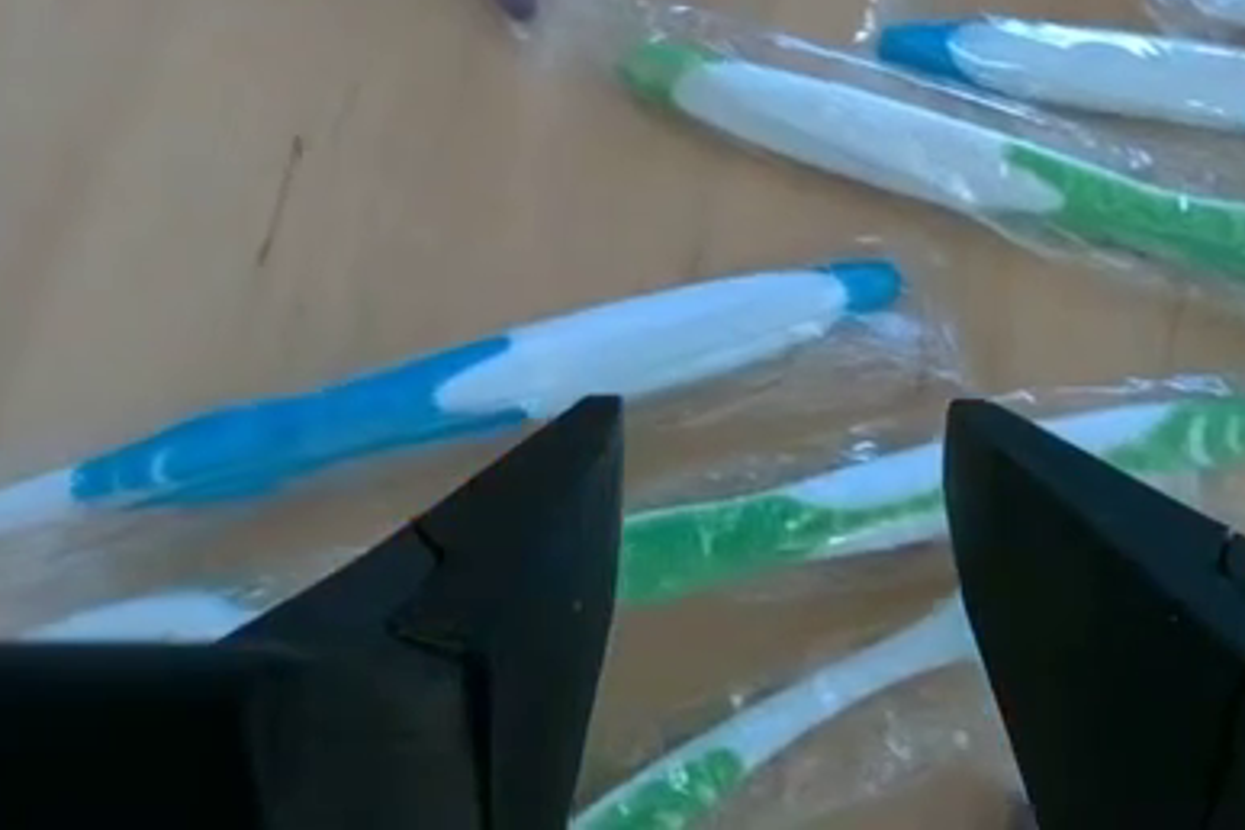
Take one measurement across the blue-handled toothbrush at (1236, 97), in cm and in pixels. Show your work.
True size ≈ 1.3 cm
Edge pixels: (1232, 128), (1244, 48)
Size in the image = √((1244 − 1232)² + (128 − 48)²) = 81 px
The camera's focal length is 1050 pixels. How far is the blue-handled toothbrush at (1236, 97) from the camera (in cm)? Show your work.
Distance = focal length × true size / size in the image = 1050 × 1.3 / 81 = 16.9 cm
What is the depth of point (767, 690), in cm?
14.5
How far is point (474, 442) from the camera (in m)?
0.146
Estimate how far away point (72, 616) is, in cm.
13.5
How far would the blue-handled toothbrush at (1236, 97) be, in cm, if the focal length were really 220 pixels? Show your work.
Distance = focal length × true size / size in the image = 220 × 1.3 / 81 = 3.5 cm
